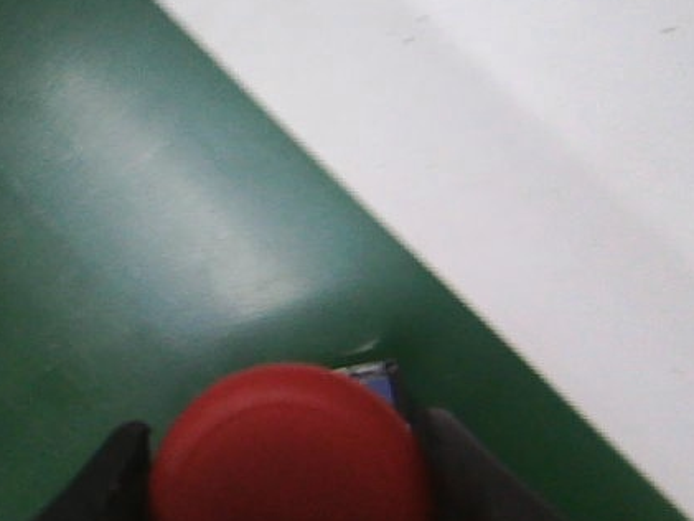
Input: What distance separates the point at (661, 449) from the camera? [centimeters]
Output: ~27 cm
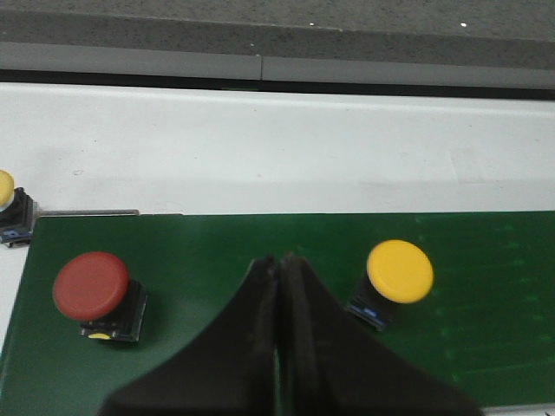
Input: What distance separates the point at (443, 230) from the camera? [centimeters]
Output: ~34 cm
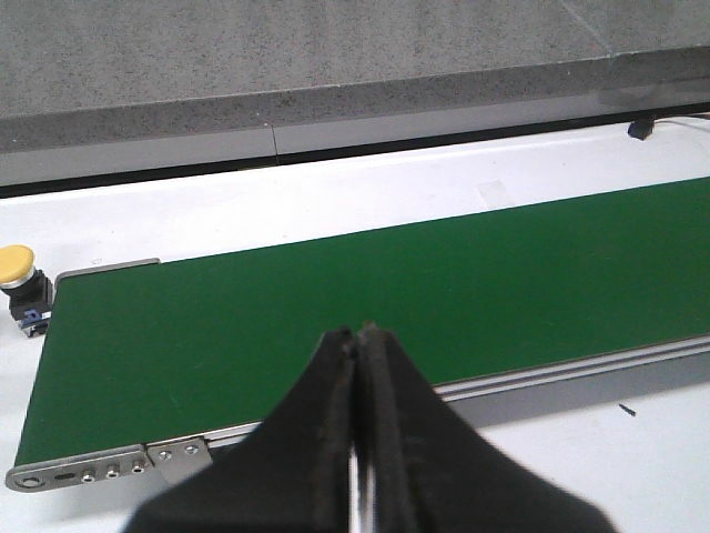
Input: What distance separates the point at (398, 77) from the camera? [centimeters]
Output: ~57 cm
